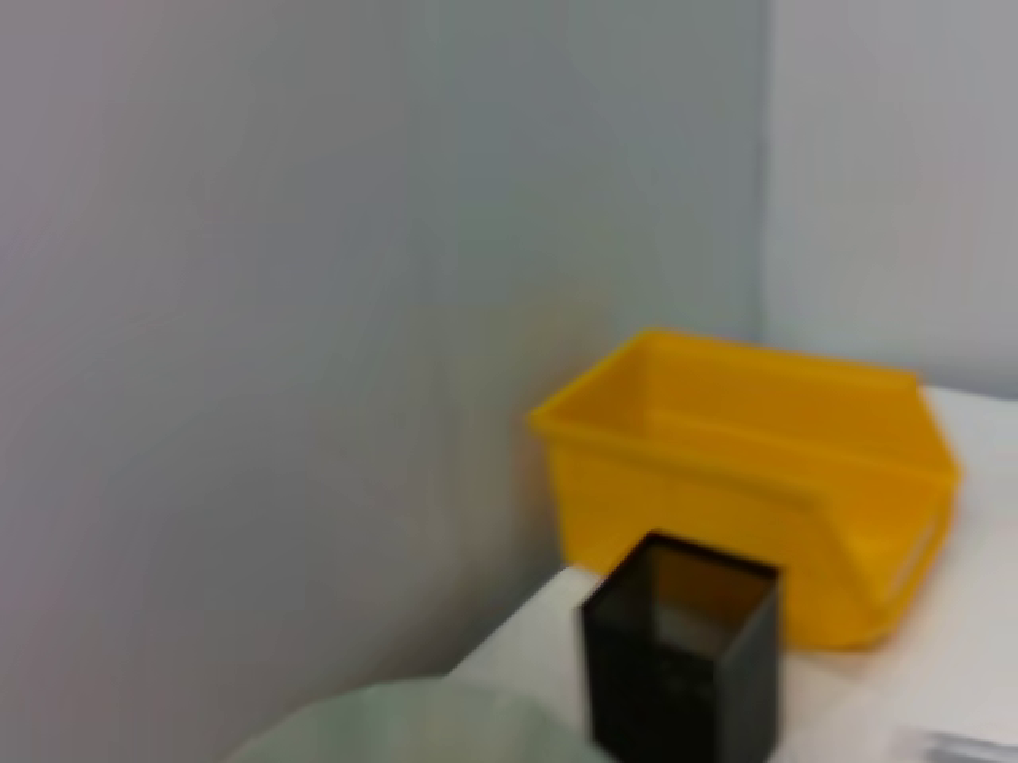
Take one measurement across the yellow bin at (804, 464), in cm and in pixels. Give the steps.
True span ≈ 24.0 cm
Edges: (549, 457), (948, 525)
Span in the image = sqrt((948 - 549)^2 + (525 - 457)^2) = 405 px
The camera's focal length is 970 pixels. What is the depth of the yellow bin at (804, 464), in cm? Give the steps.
Distance from the camera = focal length * true span / span in the image = 970 * 24.0 / 405 = 57.5 cm
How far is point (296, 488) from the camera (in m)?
0.50
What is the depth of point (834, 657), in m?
0.55
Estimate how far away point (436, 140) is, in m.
0.53
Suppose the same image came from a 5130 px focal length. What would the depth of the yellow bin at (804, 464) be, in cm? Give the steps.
Distance from the camera = focal length * true span / span in the image = 5130 * 24.0 / 405 = 304.0 cm
